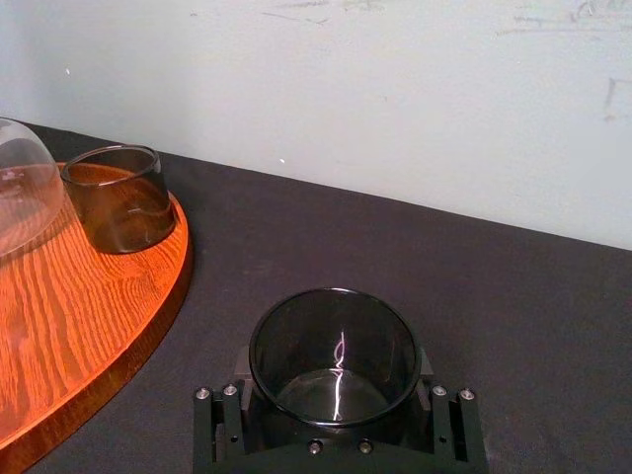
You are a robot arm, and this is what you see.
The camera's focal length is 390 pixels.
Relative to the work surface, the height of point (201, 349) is 0 cm.
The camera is 18 cm above the work surface.
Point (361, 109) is 8 cm above the work surface.
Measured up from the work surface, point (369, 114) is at 7 cm.
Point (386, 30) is 14 cm above the work surface.
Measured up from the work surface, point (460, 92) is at 10 cm.
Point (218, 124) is 4 cm above the work surface.
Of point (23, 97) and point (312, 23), point (312, 23) is higher.
